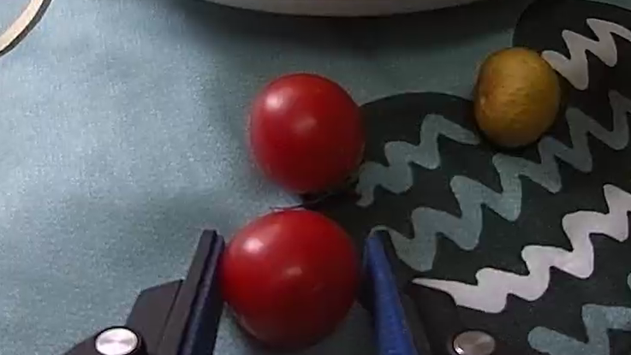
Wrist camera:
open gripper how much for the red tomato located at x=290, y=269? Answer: Roughly 3.0 cm.
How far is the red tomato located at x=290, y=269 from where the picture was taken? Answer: Roughly 10.2 cm.
